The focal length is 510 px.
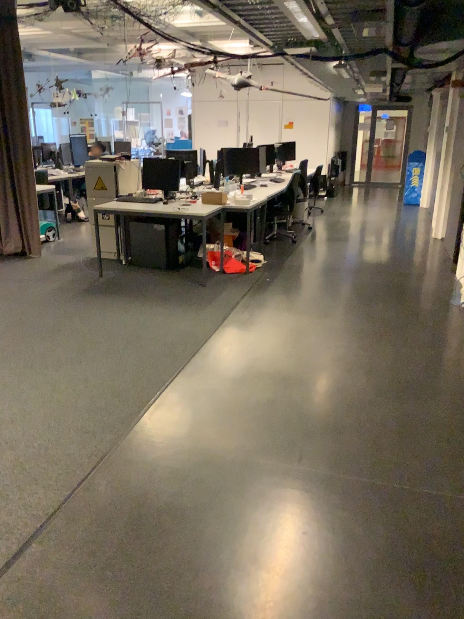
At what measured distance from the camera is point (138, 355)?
138 inches

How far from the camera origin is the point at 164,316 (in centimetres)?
425

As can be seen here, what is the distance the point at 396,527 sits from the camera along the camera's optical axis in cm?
201

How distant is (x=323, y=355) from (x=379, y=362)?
0.37 m

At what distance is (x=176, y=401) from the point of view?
9.63 ft

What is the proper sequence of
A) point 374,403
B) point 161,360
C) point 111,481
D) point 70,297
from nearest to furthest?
1. point 111,481
2. point 374,403
3. point 161,360
4. point 70,297

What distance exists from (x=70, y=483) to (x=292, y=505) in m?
0.97

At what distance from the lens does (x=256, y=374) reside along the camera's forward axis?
3.27 meters

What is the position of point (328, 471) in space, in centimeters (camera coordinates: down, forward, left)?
(77, 234, -45)

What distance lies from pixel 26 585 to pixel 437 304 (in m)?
3.83

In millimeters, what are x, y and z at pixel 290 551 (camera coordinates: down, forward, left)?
(916, 1894, -218)

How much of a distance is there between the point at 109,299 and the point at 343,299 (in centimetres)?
213

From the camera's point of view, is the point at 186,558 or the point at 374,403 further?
the point at 374,403

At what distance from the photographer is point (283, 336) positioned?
3891 millimetres

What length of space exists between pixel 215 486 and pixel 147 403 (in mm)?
805

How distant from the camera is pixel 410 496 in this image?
2.18 m

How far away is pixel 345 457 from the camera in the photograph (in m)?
2.45

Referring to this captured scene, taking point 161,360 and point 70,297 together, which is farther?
point 70,297

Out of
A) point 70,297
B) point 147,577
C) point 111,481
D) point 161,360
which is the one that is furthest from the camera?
point 70,297

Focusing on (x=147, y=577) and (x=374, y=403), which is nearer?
(x=147, y=577)

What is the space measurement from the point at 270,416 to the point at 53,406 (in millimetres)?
1211

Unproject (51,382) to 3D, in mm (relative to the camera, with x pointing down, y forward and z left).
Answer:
(484, 3135, 1100)

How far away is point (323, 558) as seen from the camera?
1.86 m
